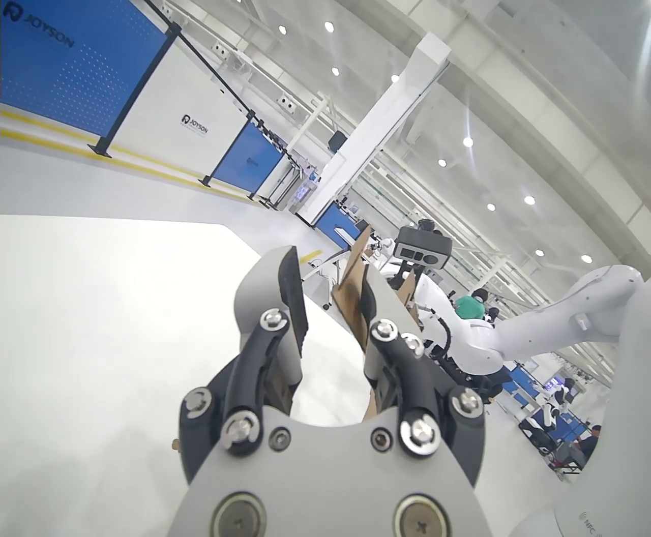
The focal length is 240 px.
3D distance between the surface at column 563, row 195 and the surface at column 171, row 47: 6673 mm
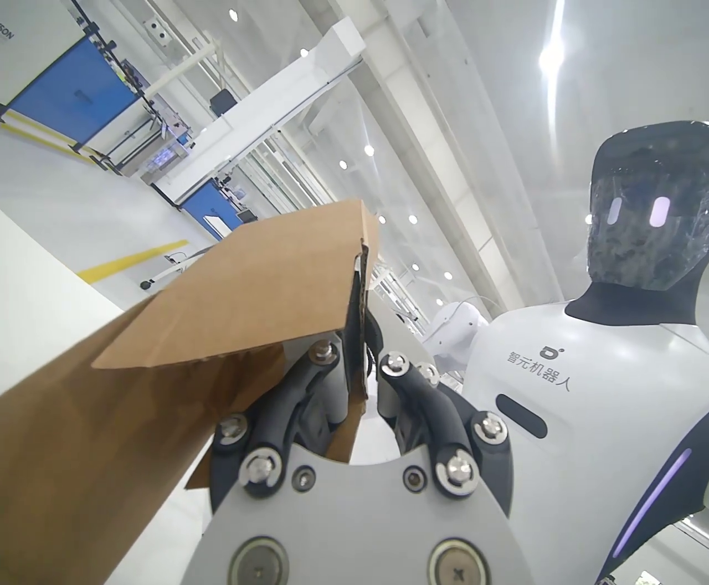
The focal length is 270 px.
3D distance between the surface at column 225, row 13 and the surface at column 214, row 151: 2454 mm
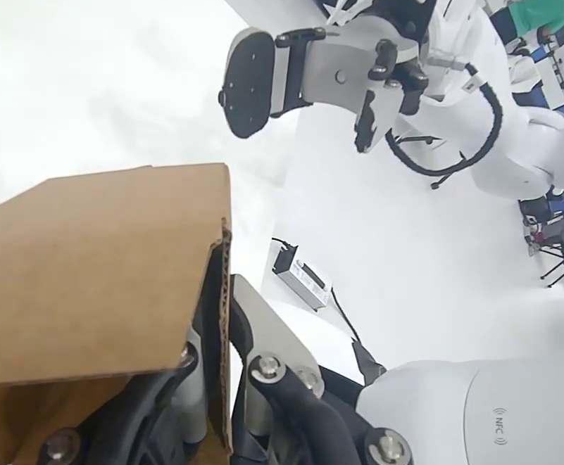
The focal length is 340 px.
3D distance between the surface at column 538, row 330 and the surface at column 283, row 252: 3400 mm
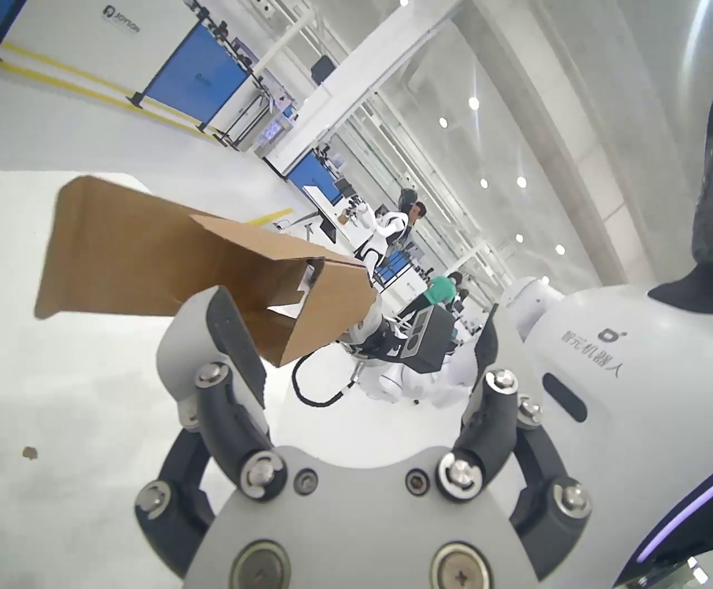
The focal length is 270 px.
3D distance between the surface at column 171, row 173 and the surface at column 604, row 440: 2979 mm
